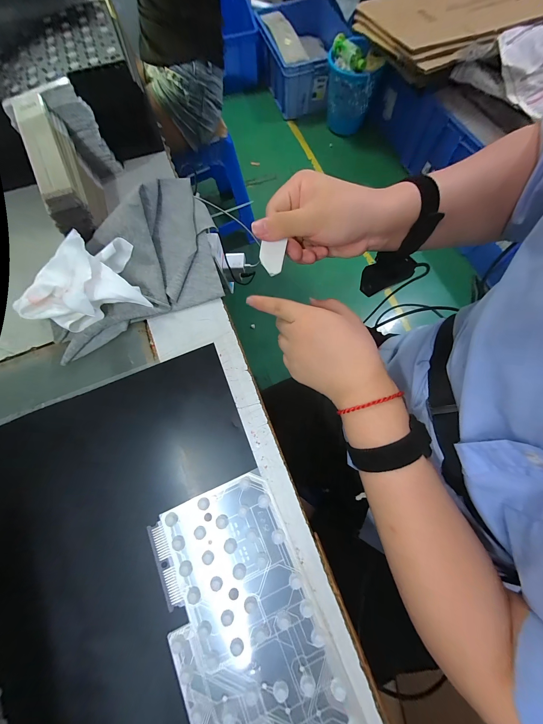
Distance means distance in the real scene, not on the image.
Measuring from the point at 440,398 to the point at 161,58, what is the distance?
3.592 ft

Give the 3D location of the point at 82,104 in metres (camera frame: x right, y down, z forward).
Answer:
(-0.191, -0.260, 0.265)

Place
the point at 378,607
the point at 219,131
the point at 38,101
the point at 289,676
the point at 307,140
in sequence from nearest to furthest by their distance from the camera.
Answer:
the point at 289,676 → the point at 38,101 → the point at 378,607 → the point at 219,131 → the point at 307,140

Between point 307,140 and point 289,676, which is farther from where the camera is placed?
point 307,140

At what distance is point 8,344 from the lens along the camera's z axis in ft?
0.887

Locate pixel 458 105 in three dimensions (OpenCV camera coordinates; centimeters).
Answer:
(80.8, -110.7, 113.0)

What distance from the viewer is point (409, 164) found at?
56.58 inches

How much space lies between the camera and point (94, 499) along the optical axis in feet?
0.901

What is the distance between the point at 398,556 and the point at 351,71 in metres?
2.100

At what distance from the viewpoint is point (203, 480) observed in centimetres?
33.2

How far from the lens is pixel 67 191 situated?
244 mm

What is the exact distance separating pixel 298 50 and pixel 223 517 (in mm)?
2333

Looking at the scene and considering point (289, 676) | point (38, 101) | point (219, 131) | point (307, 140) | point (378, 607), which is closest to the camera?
point (289, 676)

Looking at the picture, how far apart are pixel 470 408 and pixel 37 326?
0.438m

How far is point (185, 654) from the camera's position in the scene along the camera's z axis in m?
0.188

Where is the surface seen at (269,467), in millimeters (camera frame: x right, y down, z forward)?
(-2, 92, 224)

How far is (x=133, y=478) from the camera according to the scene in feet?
1.011

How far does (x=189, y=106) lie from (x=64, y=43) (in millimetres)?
640

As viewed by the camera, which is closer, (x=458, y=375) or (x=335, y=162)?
(x=458, y=375)

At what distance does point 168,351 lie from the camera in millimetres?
259

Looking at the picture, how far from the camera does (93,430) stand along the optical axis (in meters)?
0.321

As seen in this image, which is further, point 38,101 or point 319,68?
point 319,68

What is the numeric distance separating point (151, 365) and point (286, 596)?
22.9 centimetres
